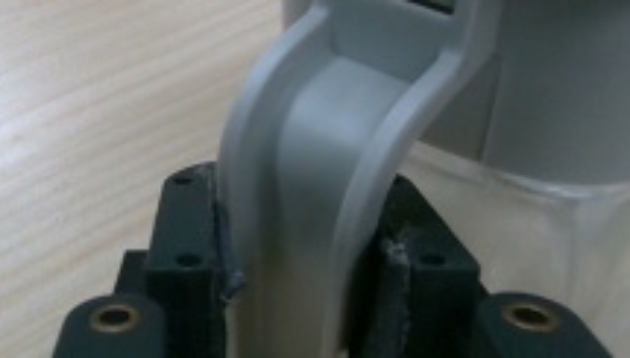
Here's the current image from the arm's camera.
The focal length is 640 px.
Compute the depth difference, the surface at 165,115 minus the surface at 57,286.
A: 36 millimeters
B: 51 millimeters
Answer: B
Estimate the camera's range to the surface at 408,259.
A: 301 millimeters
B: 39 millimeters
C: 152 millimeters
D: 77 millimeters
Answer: D
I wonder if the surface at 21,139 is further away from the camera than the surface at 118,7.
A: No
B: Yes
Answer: A
